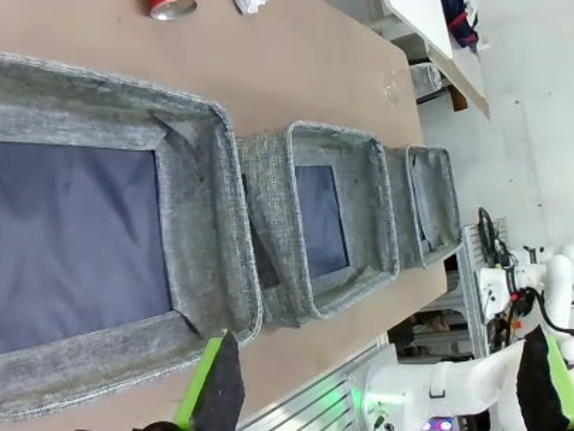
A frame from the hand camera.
Prompt: Is the surface at (3,346) at a shallower depth than the surface at (267,428)?
a) No
b) Yes
Response: b

Prompt: How far off is the surface at (438,251) from whoever took this picture?
a) 1031 millimetres
b) 557 millimetres
Response: a

Prompt: the camera and the surface at (484,132) less than 5000 millimetres apart?
a) Yes
b) No
Response: a

